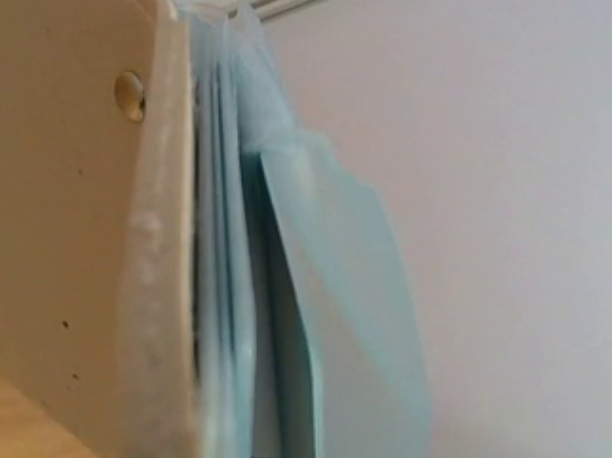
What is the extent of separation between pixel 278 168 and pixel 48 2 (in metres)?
0.042

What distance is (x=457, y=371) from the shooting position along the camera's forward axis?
2.619 ft

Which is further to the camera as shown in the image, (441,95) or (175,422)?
(441,95)

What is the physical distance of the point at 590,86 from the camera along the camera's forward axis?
2.709ft

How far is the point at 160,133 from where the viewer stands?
0.264 feet

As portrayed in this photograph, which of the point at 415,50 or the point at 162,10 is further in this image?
the point at 415,50

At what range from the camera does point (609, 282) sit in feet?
2.562

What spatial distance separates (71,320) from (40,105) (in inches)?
1.68

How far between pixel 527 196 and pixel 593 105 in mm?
116

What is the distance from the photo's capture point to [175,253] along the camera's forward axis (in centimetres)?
7.5

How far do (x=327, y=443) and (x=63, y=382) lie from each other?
6.5cm

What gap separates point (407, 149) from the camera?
0.860 m

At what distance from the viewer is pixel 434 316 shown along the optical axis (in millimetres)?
814

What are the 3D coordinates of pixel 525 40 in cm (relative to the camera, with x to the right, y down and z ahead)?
(23.5, -20.5, 85.3)

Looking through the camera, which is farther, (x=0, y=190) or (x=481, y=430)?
(x=481, y=430)

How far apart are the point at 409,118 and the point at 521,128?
11.8 centimetres

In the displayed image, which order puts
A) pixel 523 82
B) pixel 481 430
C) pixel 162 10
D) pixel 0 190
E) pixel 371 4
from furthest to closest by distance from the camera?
pixel 371 4, pixel 523 82, pixel 481 430, pixel 0 190, pixel 162 10

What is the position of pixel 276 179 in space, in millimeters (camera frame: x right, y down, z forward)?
(-4, -6, 95)

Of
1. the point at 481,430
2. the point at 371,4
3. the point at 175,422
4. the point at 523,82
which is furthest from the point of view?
the point at 371,4

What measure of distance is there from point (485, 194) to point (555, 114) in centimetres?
11.0

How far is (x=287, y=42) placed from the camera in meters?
0.927

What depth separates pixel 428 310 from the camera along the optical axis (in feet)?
2.681

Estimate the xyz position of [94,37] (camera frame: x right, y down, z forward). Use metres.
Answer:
(-0.029, -0.027, 0.100)
